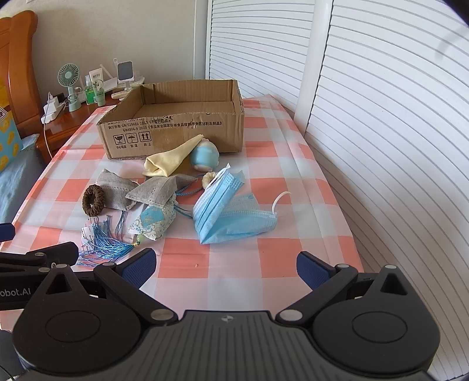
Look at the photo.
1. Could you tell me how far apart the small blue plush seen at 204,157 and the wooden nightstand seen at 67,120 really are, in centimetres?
It comes to 69.0 cm.
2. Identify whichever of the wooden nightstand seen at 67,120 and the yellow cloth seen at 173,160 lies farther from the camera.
My answer is the wooden nightstand.
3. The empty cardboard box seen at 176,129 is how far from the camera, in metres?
Roughly 0.335 m from the viewpoint.
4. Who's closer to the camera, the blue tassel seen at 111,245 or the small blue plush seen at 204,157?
The blue tassel is nearer.
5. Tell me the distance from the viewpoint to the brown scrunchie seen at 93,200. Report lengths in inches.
Roughly 11.0 in.
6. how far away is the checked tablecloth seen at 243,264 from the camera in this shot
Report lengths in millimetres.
239 mm from the camera.
